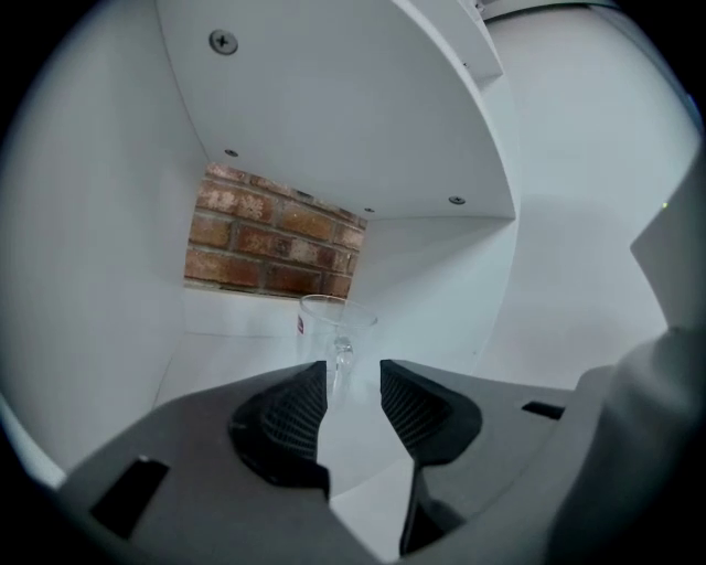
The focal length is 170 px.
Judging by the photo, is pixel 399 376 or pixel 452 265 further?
pixel 452 265

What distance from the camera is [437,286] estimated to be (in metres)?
0.177

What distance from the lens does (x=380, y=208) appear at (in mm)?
215

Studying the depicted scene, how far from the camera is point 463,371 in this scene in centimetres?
13.9

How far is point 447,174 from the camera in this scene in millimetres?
100

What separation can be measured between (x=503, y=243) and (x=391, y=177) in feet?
0.396

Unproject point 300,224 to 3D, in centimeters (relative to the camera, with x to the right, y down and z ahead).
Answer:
(-10.8, -11.4, 31.6)

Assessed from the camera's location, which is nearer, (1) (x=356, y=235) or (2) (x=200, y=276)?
(2) (x=200, y=276)

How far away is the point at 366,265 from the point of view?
281mm

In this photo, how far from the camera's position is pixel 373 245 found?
0.274m

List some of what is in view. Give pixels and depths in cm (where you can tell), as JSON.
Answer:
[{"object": "clear cup", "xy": [325, 328]}, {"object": "shelf", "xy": [220, 354], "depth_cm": 16.9}]

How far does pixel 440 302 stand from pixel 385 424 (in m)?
0.150

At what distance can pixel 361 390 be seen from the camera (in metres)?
0.202

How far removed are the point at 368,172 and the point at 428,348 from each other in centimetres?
19.1

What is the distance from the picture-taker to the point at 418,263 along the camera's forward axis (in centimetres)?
20.0

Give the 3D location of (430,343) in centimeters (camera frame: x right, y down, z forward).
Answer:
(8.6, 7.1, 17.3)

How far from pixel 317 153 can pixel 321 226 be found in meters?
0.228

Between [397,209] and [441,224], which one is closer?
[441,224]
